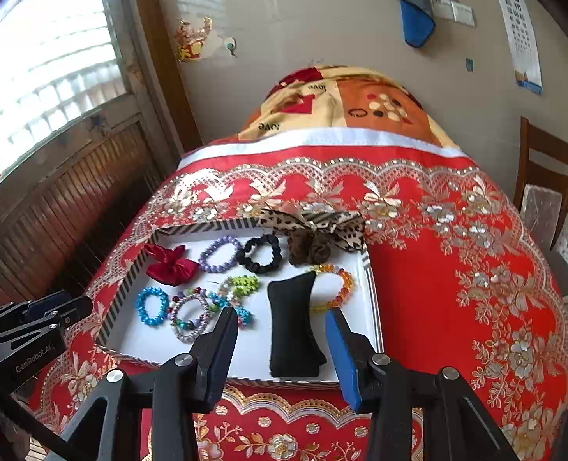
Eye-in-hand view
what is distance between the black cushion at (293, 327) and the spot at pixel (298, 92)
661mm
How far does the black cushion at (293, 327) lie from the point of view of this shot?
207mm
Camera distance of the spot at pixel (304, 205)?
414mm
